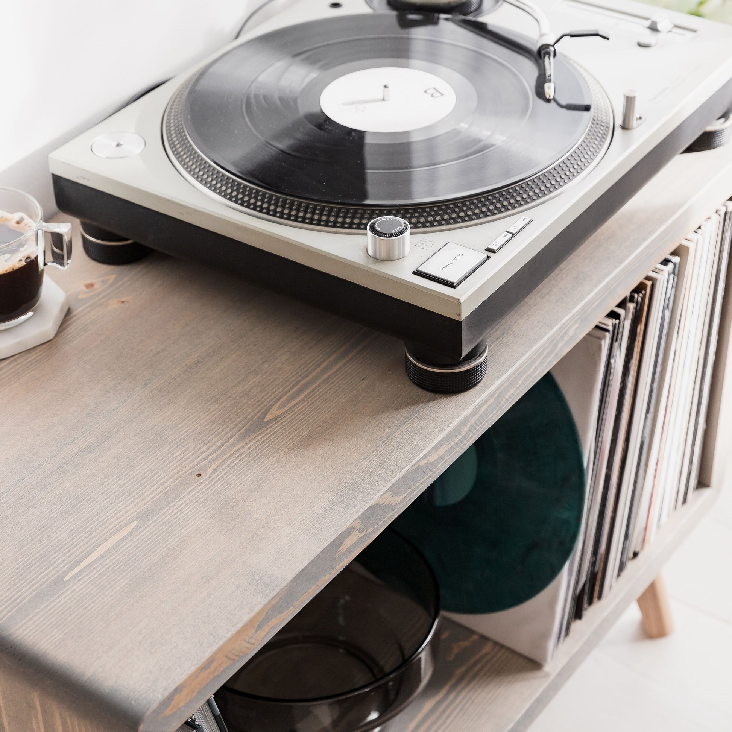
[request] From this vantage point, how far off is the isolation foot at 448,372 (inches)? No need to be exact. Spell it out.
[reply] Thirty-four inches.
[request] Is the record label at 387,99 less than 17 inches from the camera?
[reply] Nope.
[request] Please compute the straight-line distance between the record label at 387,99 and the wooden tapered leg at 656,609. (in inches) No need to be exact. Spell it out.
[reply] Twenty-seven inches.
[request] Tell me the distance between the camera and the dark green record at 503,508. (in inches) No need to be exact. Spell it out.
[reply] Forty-six inches.
